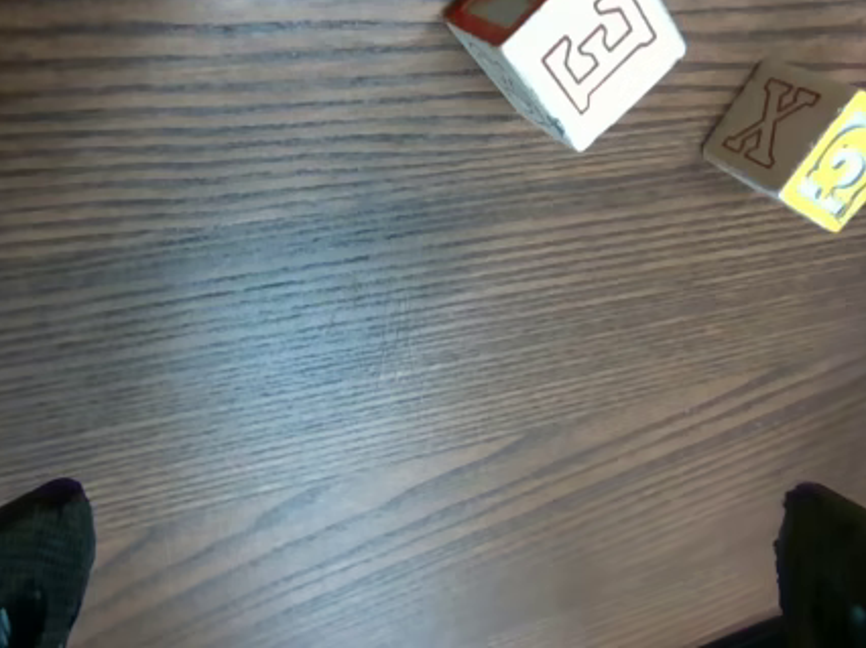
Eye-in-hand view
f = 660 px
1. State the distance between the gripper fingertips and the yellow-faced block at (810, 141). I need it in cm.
12.9 cm.
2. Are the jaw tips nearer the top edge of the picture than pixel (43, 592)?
Yes.
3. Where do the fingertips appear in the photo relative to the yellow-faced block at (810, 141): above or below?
Below.
